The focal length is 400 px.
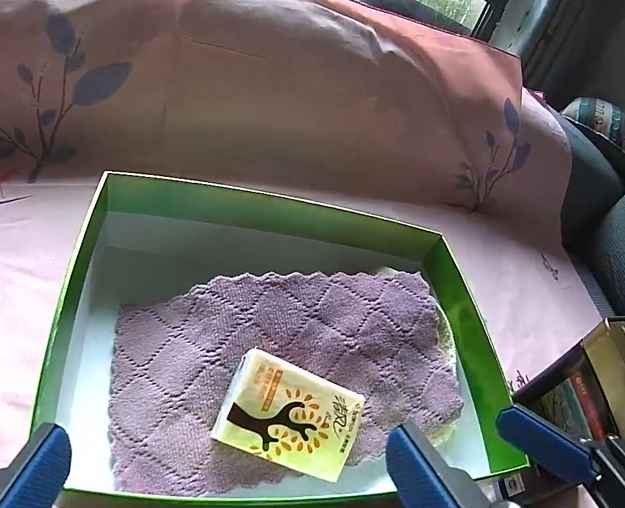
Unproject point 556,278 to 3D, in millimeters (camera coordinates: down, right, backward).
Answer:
(23, 416, -584)

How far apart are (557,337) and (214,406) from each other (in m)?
0.46

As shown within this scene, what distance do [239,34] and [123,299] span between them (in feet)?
0.99

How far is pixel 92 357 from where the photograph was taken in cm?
21.4

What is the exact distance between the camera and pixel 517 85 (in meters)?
0.53

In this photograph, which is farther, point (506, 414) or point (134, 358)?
point (134, 358)

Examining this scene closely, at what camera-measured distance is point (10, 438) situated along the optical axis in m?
0.16

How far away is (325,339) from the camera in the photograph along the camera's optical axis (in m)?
0.25

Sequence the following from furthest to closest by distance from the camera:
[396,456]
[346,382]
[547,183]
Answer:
[547,183] > [346,382] > [396,456]

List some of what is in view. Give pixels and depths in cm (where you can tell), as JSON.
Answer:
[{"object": "green box", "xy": [76, 294]}, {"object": "gold-topped tin", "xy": [622, 379]}, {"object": "yellow tissue pack", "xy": [287, 415], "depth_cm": 19.6}, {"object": "pink pillow", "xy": [232, 86], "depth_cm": 39.7}, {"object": "purple cloth", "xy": [284, 320], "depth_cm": 24.8}]

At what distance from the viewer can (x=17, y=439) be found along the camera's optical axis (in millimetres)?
159

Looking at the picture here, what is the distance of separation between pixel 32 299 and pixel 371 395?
0.24 metres

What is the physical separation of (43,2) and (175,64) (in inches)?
6.43

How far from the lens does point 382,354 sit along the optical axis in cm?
26.3

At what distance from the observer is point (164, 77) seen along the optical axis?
0.36 meters

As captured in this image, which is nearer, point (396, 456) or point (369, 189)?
point (396, 456)

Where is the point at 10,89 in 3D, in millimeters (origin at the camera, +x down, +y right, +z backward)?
(-185, -290, -295)

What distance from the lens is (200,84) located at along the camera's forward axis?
1.253ft
